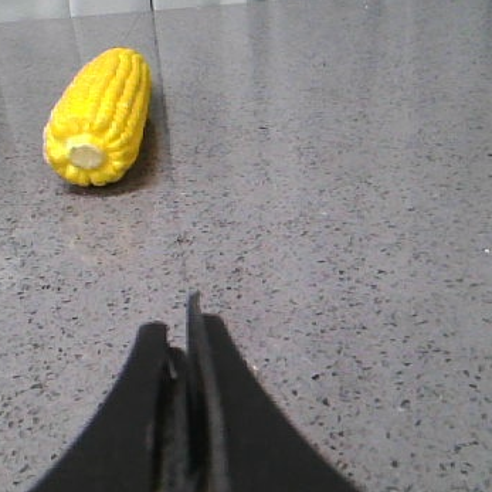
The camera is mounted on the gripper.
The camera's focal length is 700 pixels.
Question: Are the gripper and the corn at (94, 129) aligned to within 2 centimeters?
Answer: Nope

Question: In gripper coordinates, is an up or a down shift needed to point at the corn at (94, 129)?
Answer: Down

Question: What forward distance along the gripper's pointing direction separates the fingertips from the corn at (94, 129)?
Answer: Approx. 23.9 centimeters

